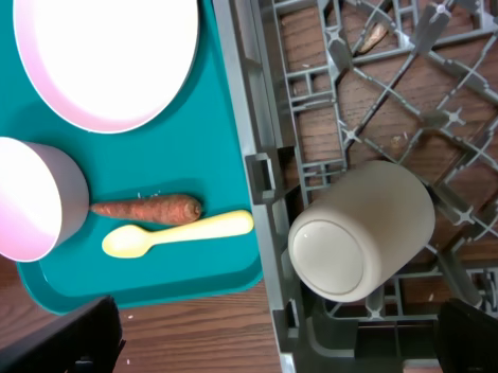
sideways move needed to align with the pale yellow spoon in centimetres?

14.4 cm left

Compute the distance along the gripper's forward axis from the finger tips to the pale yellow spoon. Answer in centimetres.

21.0 cm

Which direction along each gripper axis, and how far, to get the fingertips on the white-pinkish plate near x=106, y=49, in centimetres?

15.9 cm left, 5.8 cm up, 26.6 cm forward

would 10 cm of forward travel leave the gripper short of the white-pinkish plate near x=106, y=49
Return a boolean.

true

